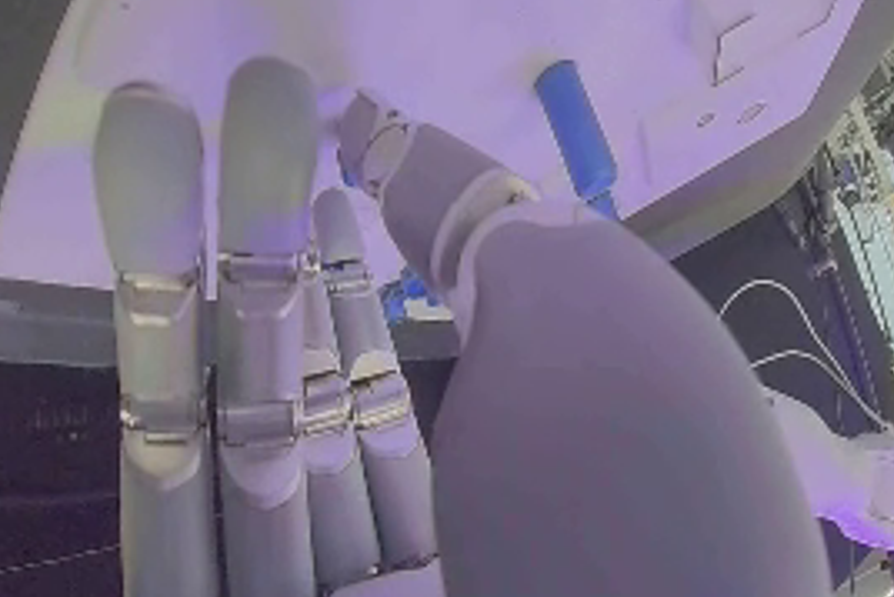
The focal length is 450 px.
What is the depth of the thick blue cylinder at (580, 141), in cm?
14.5
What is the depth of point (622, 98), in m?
0.207
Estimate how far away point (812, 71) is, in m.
0.251
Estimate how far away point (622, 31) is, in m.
0.163
